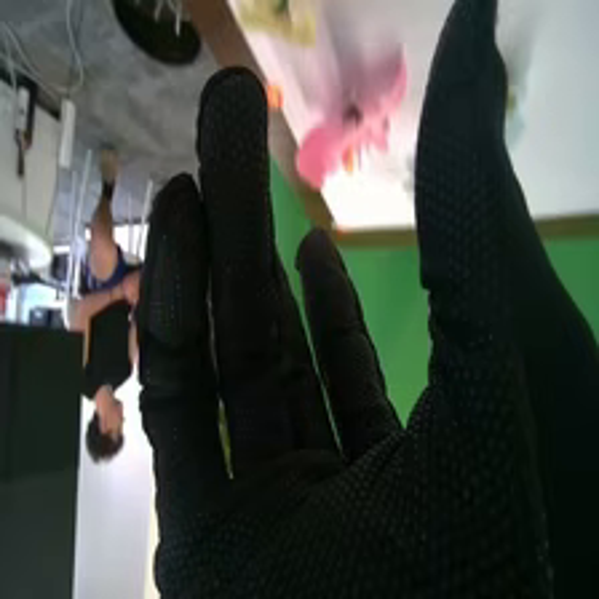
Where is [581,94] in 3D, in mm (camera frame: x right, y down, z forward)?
(184, -75, 198)

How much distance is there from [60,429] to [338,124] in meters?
0.631

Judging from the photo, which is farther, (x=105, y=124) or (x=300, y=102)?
(x=105, y=124)

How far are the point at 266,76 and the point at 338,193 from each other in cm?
13.9

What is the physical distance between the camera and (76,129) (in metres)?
1.906

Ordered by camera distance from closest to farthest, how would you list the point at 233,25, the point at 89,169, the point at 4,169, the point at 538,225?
the point at 233,25 → the point at 538,225 → the point at 4,169 → the point at 89,169

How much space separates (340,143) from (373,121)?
2.3cm

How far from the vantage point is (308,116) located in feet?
0.757

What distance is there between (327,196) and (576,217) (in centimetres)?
26.8

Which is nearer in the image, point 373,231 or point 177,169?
point 373,231

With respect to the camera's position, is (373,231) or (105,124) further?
(105,124)

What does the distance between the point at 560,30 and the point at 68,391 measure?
74.8 centimetres

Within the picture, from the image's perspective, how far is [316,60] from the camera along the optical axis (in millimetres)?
193

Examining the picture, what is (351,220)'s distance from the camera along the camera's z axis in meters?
0.379

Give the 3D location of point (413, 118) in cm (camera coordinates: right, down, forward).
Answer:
(8.3, -7.6, 22.7)

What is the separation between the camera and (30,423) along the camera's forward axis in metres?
0.524

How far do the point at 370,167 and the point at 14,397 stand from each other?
0.620 meters

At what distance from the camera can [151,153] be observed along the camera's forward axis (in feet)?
6.826

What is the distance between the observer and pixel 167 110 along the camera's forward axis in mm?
1747

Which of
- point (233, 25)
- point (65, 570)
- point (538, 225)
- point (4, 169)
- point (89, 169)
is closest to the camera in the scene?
point (233, 25)

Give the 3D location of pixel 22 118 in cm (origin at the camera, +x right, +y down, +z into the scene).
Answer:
(-151.9, -54.6, 163.0)

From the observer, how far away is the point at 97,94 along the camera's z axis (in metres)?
1.678

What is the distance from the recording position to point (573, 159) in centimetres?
25.0
